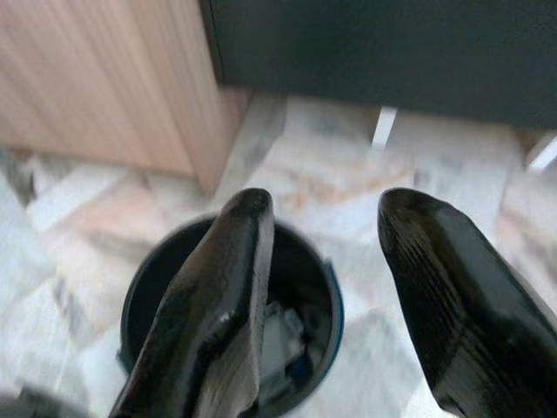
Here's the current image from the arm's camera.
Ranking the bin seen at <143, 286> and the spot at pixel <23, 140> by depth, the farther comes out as the spot at pixel <23, 140>.
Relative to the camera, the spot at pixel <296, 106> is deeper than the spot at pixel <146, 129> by 321 millimetres.
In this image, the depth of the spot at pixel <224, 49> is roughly 653 millimetres.
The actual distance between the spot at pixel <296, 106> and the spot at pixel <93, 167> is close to 566 millimetres.
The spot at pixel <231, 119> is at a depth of 874 millimetres.
